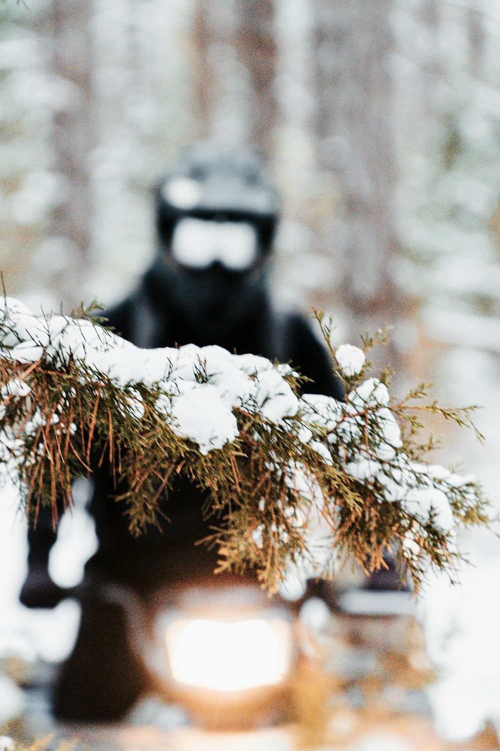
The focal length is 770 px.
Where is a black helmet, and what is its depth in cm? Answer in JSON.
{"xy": [218, 190], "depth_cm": 165.2}
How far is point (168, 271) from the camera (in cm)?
170.9
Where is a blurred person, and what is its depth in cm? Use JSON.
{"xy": [173, 315], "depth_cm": 168.6}
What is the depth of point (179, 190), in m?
1.662
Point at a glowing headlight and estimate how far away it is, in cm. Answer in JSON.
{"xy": [229, 653], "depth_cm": 135.5}
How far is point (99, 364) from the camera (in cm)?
85.0
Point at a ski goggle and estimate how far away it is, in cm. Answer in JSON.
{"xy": [214, 244], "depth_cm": 163.6}
